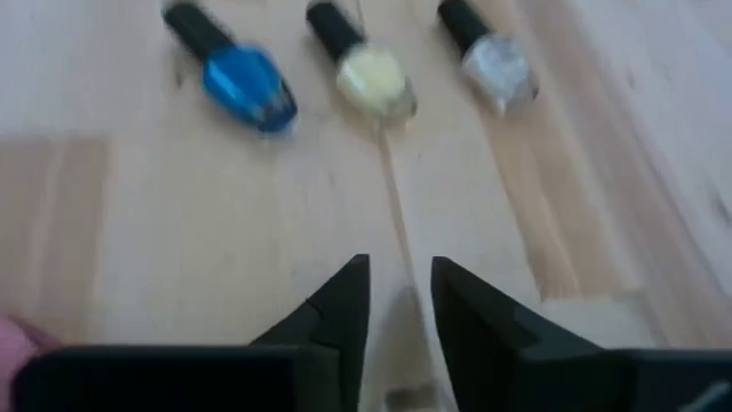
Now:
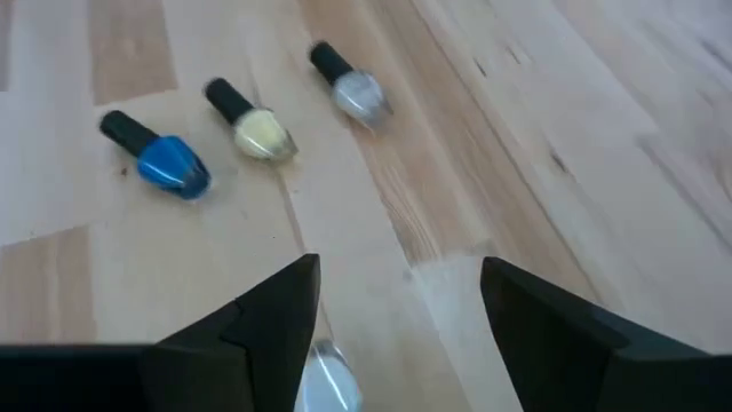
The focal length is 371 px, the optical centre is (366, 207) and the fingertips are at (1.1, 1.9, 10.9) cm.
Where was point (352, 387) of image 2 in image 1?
out of view
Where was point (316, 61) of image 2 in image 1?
[445, 14]
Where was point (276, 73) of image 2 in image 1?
[392, 20]
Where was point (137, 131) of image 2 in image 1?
[210, 31]
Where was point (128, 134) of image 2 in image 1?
[200, 32]
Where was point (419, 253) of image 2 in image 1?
[553, 284]
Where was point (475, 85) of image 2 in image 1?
[622, 93]
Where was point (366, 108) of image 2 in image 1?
[507, 81]
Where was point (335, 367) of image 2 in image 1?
out of view
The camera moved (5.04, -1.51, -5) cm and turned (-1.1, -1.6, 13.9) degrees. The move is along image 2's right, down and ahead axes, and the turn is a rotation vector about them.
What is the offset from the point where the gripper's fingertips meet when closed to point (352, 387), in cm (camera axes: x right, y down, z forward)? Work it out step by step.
Same point in image 1: out of view, so can't triangulate
Depth by eye ≈ 15.4 cm
Right of the camera = (x − centre x) × depth ÷ focal length = (352 − 366) × 15.4 ÷ 371 = -0.6 cm
Down from the camera = (y − centre y) × depth ÷ focal length = (387 − 207) × 15.4 ÷ 371 = 7.5 cm
From the fingertips = (right, down, depth) − fingertips = (-0.6, 7.5, 15.4) − (1.1, 1.9, 10.9) = (-1.7, 5.6, 4.5) cm
Between the fingers? no
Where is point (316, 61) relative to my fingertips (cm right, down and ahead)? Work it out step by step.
Same point in image 1: (445, 14)
Lens distortion: small
With the camera's turn undone = (445, 14) rotated by (1.1, 1.6, -13.9) degrees = (406, -11)
Disparity in x = 406 − 316 = 90 px
Pixels from centre = 406 − 366 = 40 px
Depth = (focal length × move right − pixels from centre × move ahead) ÷ disparity = (371 × 5.04 − 40 × (-5)) ÷ 90 = (1869.84 − (-200)) ÷ 90 = 2069.84 ÷ 90 = 23.0 cm
Right of the camera = (x − centre x) × depth ÷ focal length = (316 − 366) × 23.0 ÷ 371 = -3.1 cm
Down from the camera = (y − centre y) × depth ÷ focal length = (61 − 207) × 23.0 ÷ 371 = -9.1 cm
From the fingertips = (right, down, depth) − fingertips = (-3.1, -9.1, 23.0) − (1.1, 1.9, 10.9) = (-4.2, -11.0, 12.1) cm
Between the fingers? no
